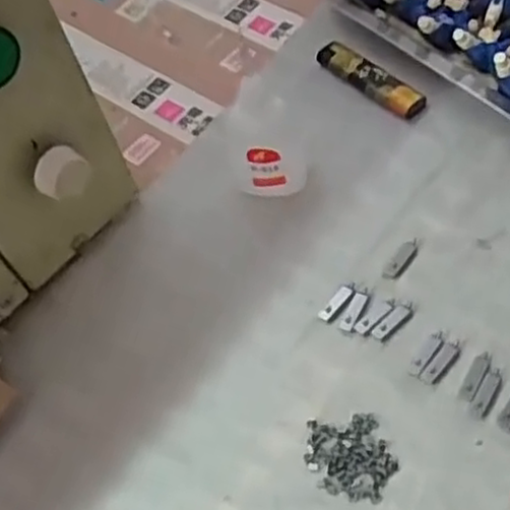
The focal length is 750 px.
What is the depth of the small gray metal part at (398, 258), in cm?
41.0
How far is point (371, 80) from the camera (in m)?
0.477
